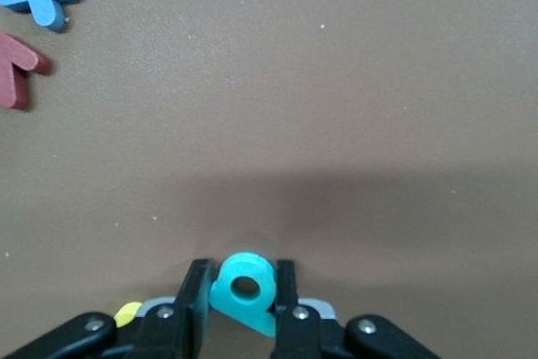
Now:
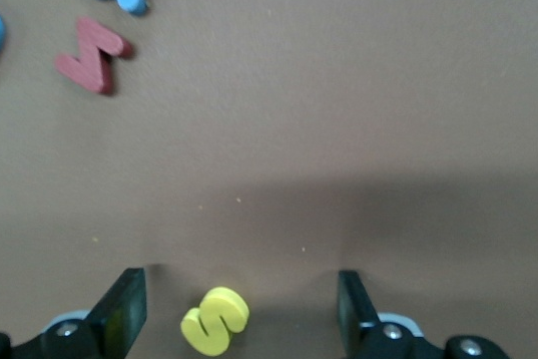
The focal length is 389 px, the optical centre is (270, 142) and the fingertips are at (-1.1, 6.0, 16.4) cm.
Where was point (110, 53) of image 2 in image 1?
[25, 69]
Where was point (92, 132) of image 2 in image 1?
[6, 147]
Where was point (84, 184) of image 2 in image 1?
out of view
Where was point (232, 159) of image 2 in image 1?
[152, 177]
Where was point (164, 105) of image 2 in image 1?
[82, 122]
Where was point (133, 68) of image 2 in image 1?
[51, 84]
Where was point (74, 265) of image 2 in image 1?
out of view
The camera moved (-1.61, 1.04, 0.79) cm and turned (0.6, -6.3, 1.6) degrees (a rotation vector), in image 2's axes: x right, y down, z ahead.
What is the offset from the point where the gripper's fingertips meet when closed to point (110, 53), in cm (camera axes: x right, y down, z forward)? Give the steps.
In image 1: (25, 69)
Lens distortion: small
With the camera's turn undone = (25, 69) rotated by (-0.6, 6.3, -1.6) degrees = (80, 83)
Parallax in x = 80 - 110 = -30 px
Pixels from centre = 80 - 270 = -190 px
Depth = (focal length * move right - pixels from centre * move ahead) / parallax = (389 * (-1.61) - (-190) * 0.79) / (-30) = (-626.29 - (-150.1)) / (-30) = -476.19 / (-30) = 15.9 cm
Right of the camera = (x - centre x) * depth / focal length = (110 - 270) * 15.9 / 389 = -6.5 cm
Down from the camera = (y - centre y) * depth / focal length = (53 - 142) * 15.9 / 389 = -3.6 cm
From the fingertips = (right, down, depth) - fingertips = (-6.5, -3.6, 15.9) - (-1.1, 6.0, 16.4) = (-5.4, -9.6, -0.5) cm
Between the fingers? no
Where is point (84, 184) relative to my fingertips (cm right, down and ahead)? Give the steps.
In image 1: out of view, so can't triangulate
Depth by eye ~ 16.1 cm
Right of the camera = (x - centre x) * depth / focal length = (84 - 270) * 16.1 / 389 = -7.7 cm
Down from the camera = (y - centre y) * depth / focal length = (184 - 142) * 16.1 / 389 = 1.7 cm
From the fingertips = (right, down, depth) - fingertips = (-7.7, 1.7, 16.1) - (-1.1, 6.0, 16.4) = (-6.6, -4.3, -0.3) cm
Between the fingers? no
